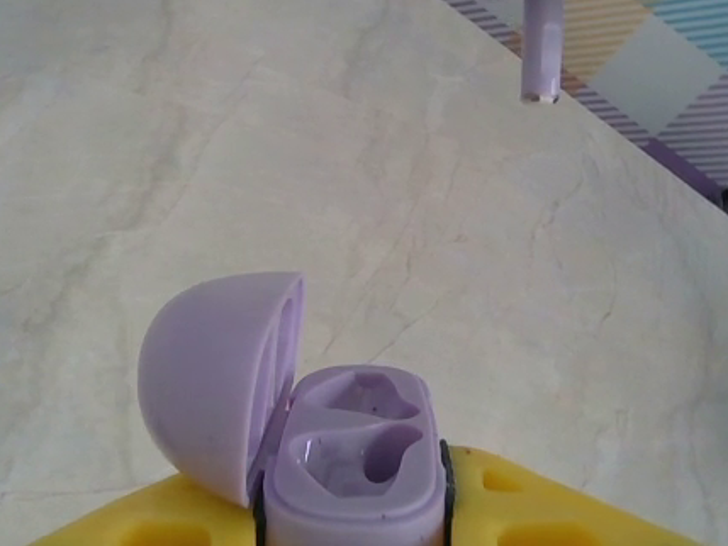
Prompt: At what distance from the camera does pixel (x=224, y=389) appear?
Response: ~6.6 centimeters

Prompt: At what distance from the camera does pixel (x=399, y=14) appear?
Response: ~52.6 centimeters

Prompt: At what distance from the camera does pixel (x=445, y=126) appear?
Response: ~46.3 centimeters

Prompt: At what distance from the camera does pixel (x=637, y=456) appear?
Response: ~37.0 centimeters

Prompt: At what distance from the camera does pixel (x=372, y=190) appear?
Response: ~38.9 centimeters

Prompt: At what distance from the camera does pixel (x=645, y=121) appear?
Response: ~65.3 centimeters

